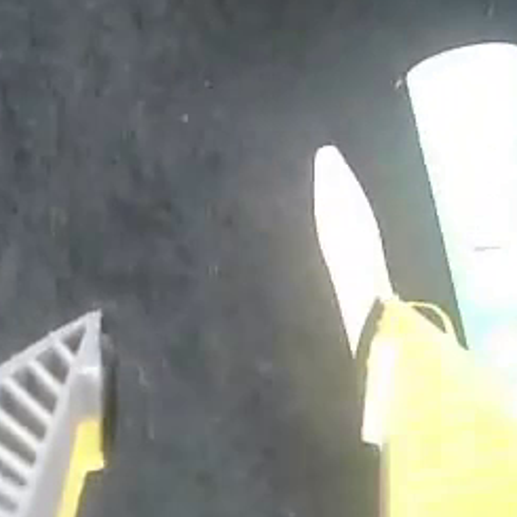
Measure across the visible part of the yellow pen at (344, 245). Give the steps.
Actual size ≈ 1.2 cm
Edge pixels: (320, 252), (380, 237)
Size in pixels = √((380 − 320)² + (252 − 237)²) = 62 px
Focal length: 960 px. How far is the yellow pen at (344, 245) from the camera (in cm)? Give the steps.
Distance from the camera = focal length × actual size ÷ size in pixels = 960 × 1.2 ÷ 62 = 18.6 cm
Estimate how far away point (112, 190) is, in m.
0.18
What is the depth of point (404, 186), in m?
0.18
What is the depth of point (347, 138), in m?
0.18
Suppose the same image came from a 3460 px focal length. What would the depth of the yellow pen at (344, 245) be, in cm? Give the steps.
Distance from the camera = focal length × actual size ÷ size in pixels = 3460 × 1.2 ÷ 62 = 67.0 cm
